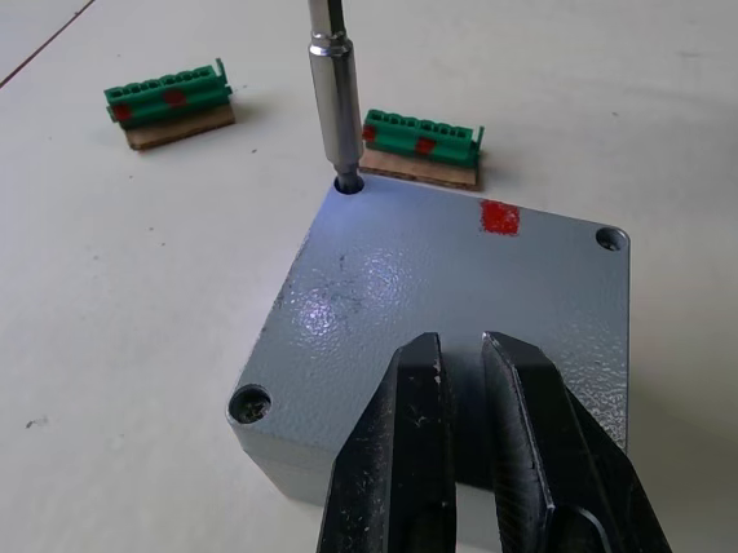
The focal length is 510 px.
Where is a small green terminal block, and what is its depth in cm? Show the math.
Location: (409, 136)
Edges: (418, 157), (424, 121)
Span in the image = sqrt((424 - 418)^2 + (157 - 121)^2) = 36 px
Actual span: about 1.5 cm
Distance = focal length * actual span / span in the image = 510 * 1.5 / 36 = 21.2 cm
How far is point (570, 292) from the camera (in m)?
0.115
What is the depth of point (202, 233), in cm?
19.0
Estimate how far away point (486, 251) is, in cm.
12.1
